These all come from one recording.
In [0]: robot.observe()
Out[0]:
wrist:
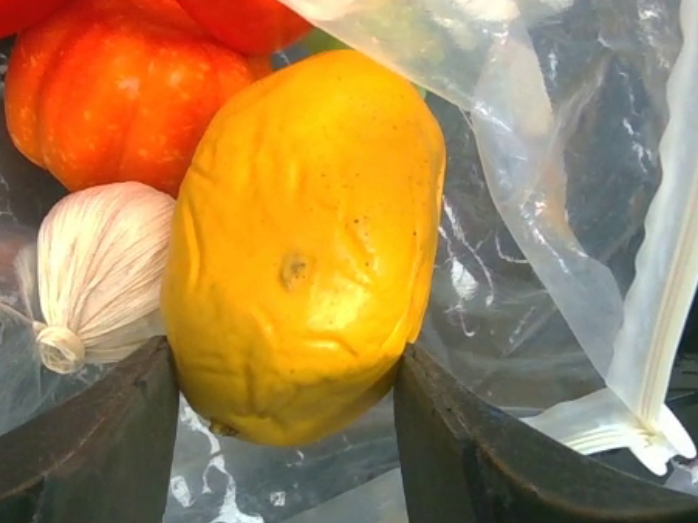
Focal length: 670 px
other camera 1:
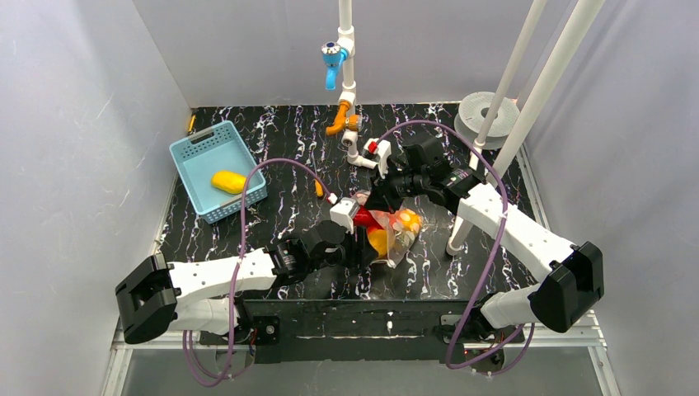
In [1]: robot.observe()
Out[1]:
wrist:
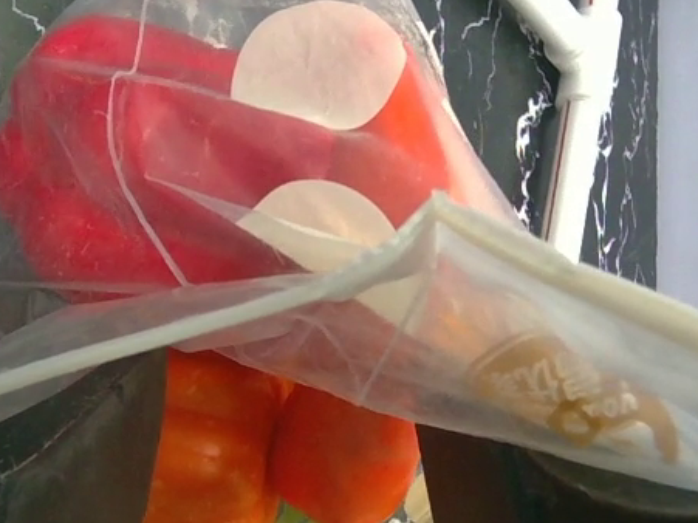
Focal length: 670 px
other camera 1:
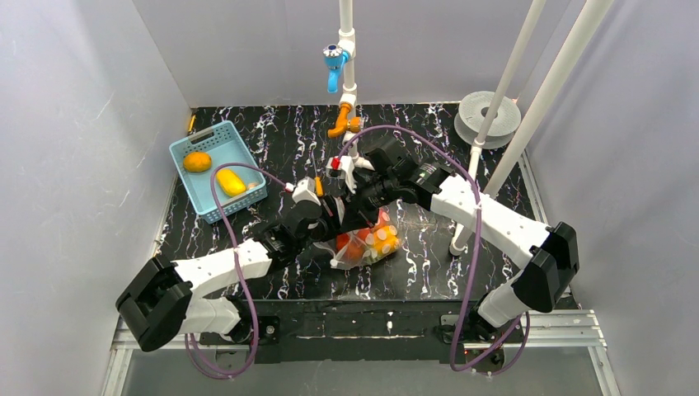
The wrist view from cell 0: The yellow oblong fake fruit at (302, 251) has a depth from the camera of 119 millimeters.
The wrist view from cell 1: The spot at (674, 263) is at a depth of 670 millimeters.
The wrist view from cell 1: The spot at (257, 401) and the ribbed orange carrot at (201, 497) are 24 millimeters apart.
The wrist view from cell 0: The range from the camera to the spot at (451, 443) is 98 millimeters.
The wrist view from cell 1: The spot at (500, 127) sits 417 millimeters from the camera.
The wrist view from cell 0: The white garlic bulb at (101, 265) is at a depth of 143 millimeters.
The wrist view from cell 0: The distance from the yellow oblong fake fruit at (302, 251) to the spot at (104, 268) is 51 millimeters.
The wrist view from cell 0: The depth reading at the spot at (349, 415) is 135 millimeters.
